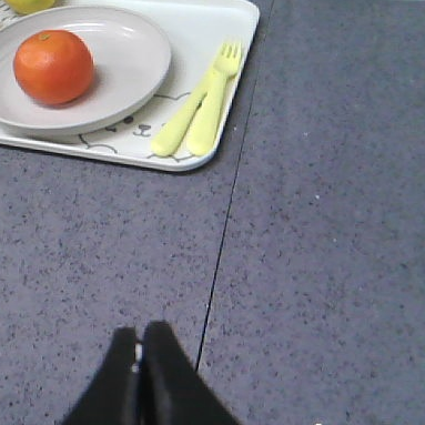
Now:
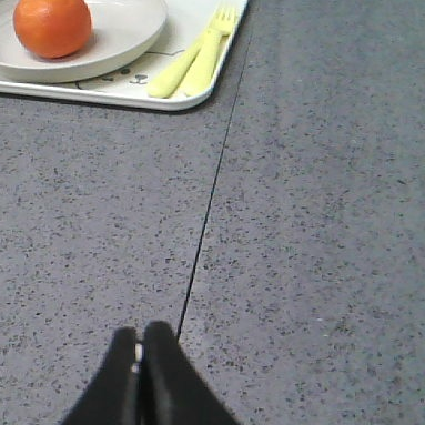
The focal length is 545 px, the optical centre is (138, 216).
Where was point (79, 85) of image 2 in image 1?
[82, 138]
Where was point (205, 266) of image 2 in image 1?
[208, 363]
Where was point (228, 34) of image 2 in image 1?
[233, 76]
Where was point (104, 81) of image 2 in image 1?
[108, 132]
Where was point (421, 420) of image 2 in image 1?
out of view
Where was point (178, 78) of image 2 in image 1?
[182, 131]
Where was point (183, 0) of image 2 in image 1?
[188, 26]
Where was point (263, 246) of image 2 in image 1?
[265, 341]
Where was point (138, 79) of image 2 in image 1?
[141, 130]
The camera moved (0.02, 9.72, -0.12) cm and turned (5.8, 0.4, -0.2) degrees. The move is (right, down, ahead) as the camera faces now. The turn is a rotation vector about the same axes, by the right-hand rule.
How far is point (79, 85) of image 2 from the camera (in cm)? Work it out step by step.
Match in image 1: (82, 138)
Lens distortion: small
Without the rotation = (82, 138) rotated by (-5.8, -0.4, 0.2) degrees = (79, 193)
Disparity in y = 193 − 85 = 108 px
Pixels from centre = 193 − 216 = -23 px
Depth = (focal length × move down − pixels from centre × move ahead) ÷ disparity = (545 × 9.72 − (-23) × (-0.12)) ÷ 108 = (5297.4 − 2.76) ÷ 108 = 5294.64 ÷ 108 = 49.0 cm
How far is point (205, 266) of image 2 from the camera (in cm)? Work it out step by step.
Match in image 1: (208, 363)
Lens distortion: small
Without the rotation = (208, 363) rotated by (-5.8, -0.4, 0.2) degrees = (206, 424)
Disparity in y = 424 − 266 = 158 px
Pixels from centre = 424 − 216 = 208 px
Depth = (focal length × move down − pixels from centre × move ahead) ÷ disparity = (545 × 9.72 − 208 × (-0.12)) ÷ 158 = (5297.4 − (-24.96)) ÷ 158 = 5322.36 ÷ 158 = 33.7 cm
